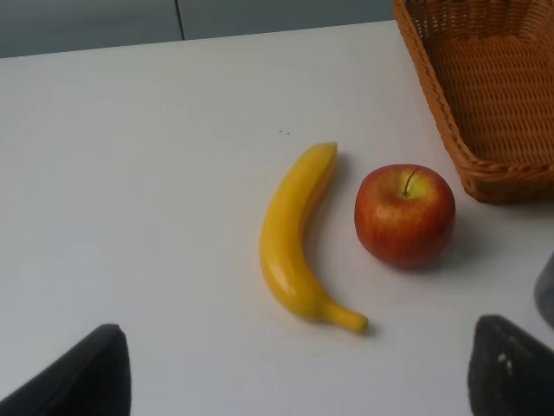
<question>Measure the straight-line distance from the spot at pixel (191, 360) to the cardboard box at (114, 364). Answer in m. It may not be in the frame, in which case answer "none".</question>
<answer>none</answer>
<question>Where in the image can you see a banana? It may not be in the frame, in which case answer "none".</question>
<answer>(294, 243)</answer>
